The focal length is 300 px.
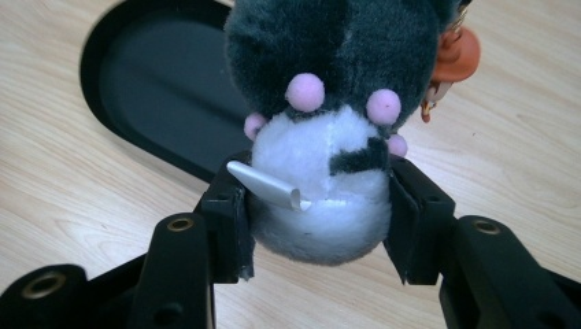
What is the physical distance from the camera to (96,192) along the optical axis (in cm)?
27.4

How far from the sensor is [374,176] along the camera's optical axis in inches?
3.33

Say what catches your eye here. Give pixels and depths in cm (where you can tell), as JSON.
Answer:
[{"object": "small plush toy", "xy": [329, 137], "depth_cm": 8.2}, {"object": "small orange charm", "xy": [455, 58]}]

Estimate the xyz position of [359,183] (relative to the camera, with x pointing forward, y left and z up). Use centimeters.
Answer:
(8.3, -1.9, -0.5)

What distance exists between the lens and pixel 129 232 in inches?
10.58

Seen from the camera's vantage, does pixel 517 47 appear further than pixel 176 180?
Yes

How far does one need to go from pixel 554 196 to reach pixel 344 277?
21.9 centimetres

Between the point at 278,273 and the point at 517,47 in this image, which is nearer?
the point at 278,273

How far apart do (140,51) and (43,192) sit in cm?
16.1

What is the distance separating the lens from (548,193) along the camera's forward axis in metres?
0.29

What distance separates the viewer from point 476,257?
60mm

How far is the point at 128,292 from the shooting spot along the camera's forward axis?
0.212 ft

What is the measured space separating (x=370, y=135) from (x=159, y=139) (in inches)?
9.70

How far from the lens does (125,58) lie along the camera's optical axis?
0.966 feet

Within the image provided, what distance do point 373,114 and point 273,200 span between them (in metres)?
0.04

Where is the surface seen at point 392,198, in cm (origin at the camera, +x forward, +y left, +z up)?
(8.9, -3.1, -1.0)

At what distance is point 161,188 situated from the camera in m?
0.28

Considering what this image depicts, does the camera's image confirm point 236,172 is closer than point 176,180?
Yes
